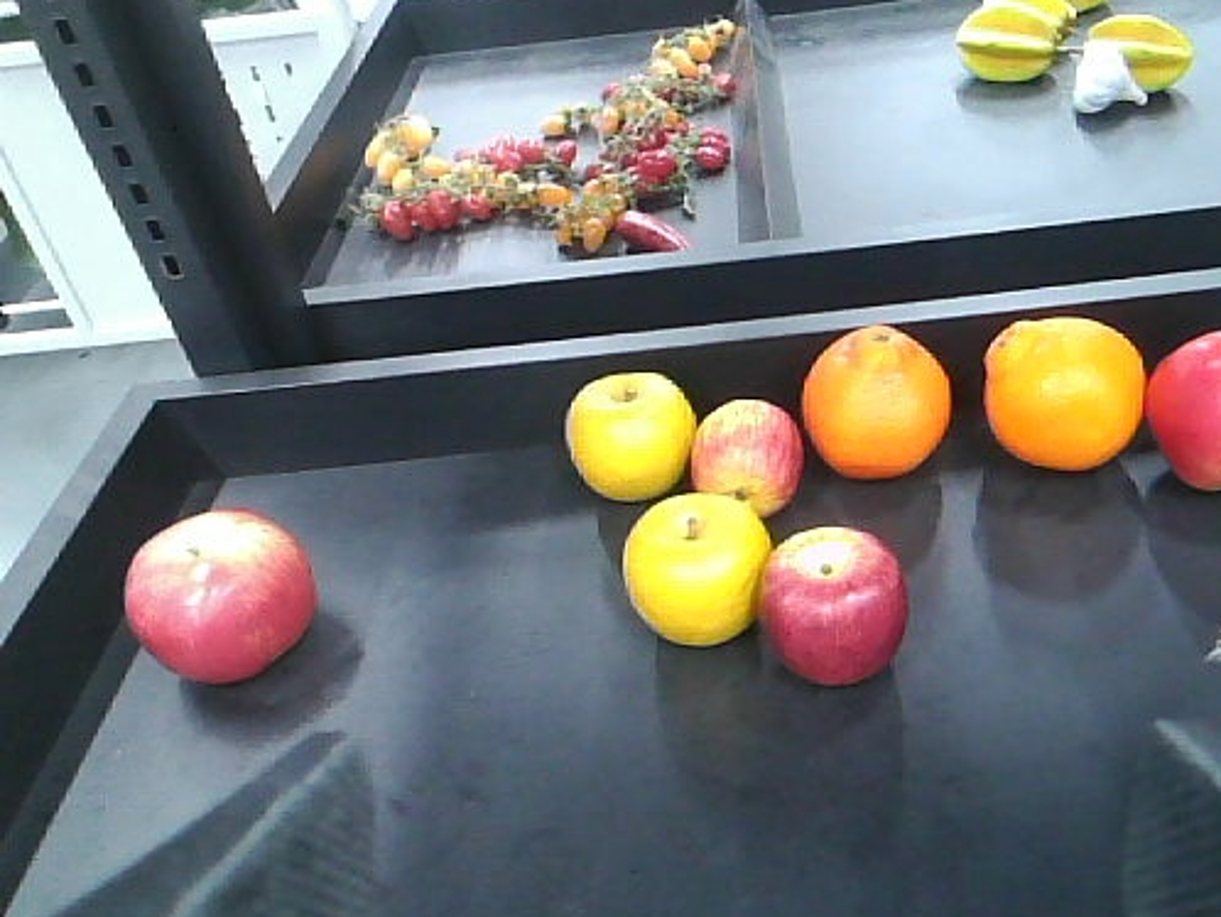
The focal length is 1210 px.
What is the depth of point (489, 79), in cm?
135.1
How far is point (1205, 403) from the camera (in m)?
0.67
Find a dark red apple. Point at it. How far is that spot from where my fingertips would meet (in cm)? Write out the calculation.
Where the fingertips would meet: at (758, 805), depth: about 12.0 cm
Dark red apple: at (221, 587), depth: about 62.9 cm
Ahead = object depth - fingertip depth = 62.9 - 12.0 = 50.9 cm
Right of the fingertips: about -27.5 cm
Down from the fingertips: about 1.3 cm
Straight-line distance = sqrt(ahead^2 + right^2 + down^2) = sqrt(50.9^2 + (-27.5)^2 + 1.3^2) = 57.9 cm
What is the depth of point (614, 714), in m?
0.63
